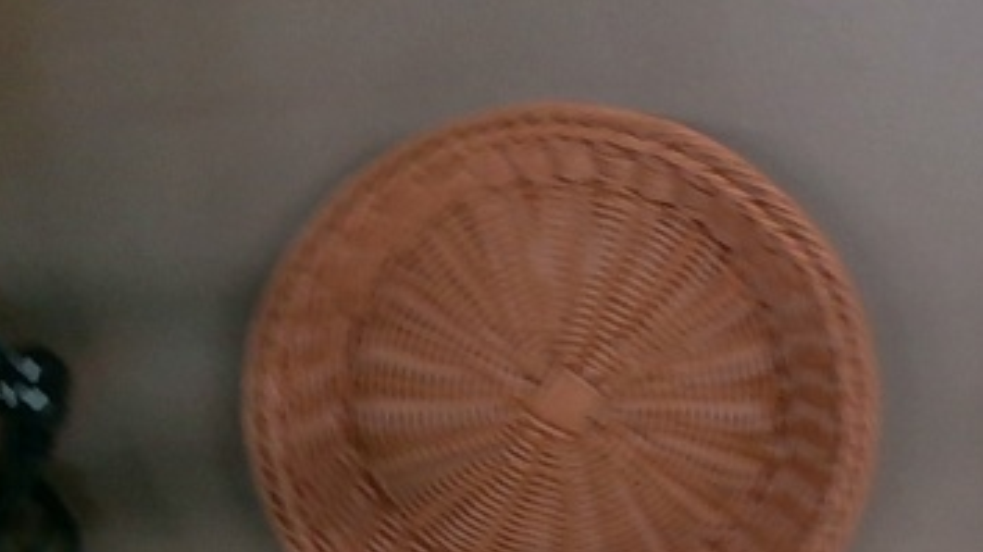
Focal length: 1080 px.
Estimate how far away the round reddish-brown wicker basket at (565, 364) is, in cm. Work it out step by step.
True span: about 29.0 cm
Opposite edges: (245, 404), (876, 404)
Span in the image = 876 - 245 = 631 px
Depth = focal length * true span / span in the image = 1080 * 29.0 / 631 = 49.6 cm
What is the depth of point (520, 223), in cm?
52.0
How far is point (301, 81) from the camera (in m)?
0.514
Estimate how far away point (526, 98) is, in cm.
51.9
